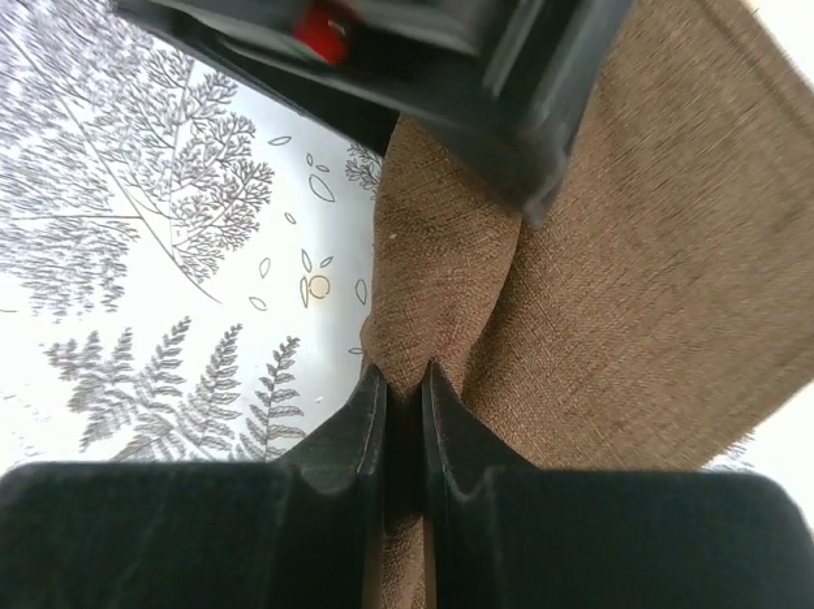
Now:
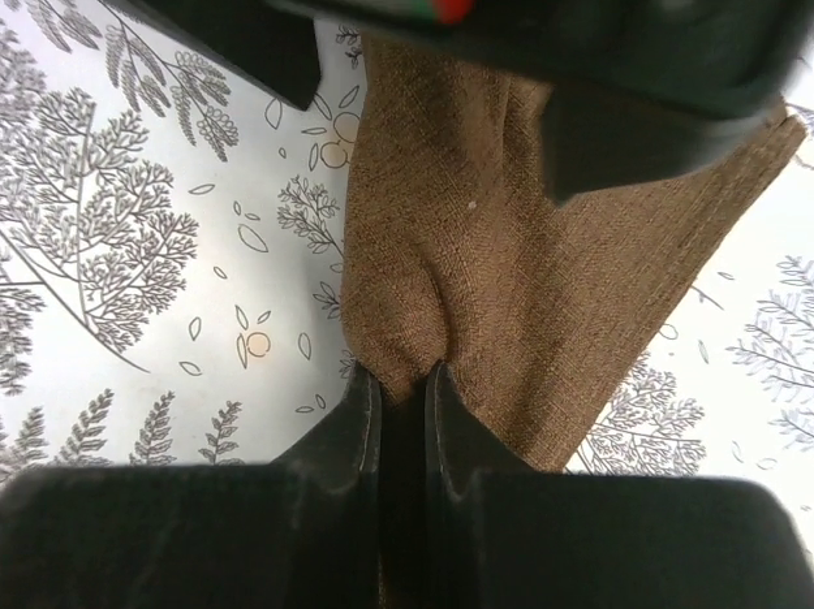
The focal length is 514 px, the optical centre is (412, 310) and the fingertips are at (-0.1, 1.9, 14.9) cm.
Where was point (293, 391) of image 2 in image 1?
[347, 332]
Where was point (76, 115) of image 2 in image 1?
[177, 69]
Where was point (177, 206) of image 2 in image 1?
[257, 155]
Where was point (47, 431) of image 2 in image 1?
[134, 348]
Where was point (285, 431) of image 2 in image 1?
[336, 368]
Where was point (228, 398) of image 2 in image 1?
[289, 334]
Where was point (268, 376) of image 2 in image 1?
[326, 317]
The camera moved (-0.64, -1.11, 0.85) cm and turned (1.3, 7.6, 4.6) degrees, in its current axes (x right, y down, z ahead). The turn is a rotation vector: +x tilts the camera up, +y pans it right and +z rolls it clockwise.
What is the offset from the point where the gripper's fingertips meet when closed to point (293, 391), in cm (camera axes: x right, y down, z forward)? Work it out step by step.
Same point in image 1: (347, 332)
Lens distortion: small
Without the rotation = (347, 332) rotated by (-1.3, -7.6, -4.6) degrees = (279, 352)
Disparity in y = 352 − 391 = -39 px
Pixels from centre = 352 − 310 = 42 px
Depth = (focal length × move down − pixels from centre × move ahead) / disparity = (514 × (-1.11) − 42 × 0.85) / (-39) = (-570.54 − 35.7) / (-39) = -606.24 / (-39) = 15.5 cm
Right of the camera = (x − centre x) × depth / focal length = (293 − 412) × 15.5 / 514 = -3.6 cm
Down from the camera = (y − centre y) × depth / focal length = (391 − 310) × 15.5 / 514 = 2.4 cm
Offset = (right, down, depth) − fingertips = (-3.6, 2.4, 15.5) − (-0.1, 1.9, 14.9) = (-3.5, 0.5, 0.6) cm
Would closing now pinch that exact spot? maybe
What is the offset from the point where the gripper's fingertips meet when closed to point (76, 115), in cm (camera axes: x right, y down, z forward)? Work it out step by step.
Same point in image 1: (177, 69)
Lens distortion: small
Without the rotation = (177, 69) rotated by (-1.3, -7.6, -4.6) degrees = (72, 89)
Disparity in y = 89 − 115 = -26 px
Pixels from centre = 89 − 310 = -221 px
Depth = (focal length × move down − pixels from centre × move ahead) / disparity = (514 × (-1.11) − (-221) × 0.85) / (-26) = (-570.54 − (-187.85)) / (-26) = -382.69 / (-26) = 14.7 cm
Right of the camera ≈ -9.8 cm
Down from the camera ≈ -5.7 cm
Offset = (right, down, depth) − fingertips = (-9.8, -5.7, 14.7) − (-0.1, 1.9, 14.9) = (-9.7, -7.6, -0.2) cm
Would closing now pinch that exact spot? no
